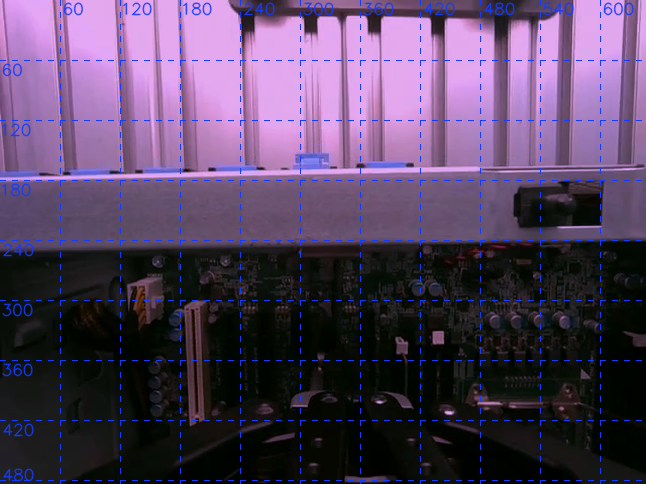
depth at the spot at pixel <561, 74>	24.6 cm
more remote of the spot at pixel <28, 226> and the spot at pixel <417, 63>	The spot at pixel <417, 63>
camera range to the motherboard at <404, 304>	23.9 cm
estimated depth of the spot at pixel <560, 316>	23.1 cm
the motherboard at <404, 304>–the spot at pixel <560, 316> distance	9.1 cm
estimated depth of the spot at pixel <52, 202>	8.8 cm
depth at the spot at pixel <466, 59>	24.7 cm
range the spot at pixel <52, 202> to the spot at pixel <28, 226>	0.8 cm
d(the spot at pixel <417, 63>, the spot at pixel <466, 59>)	3.1 cm
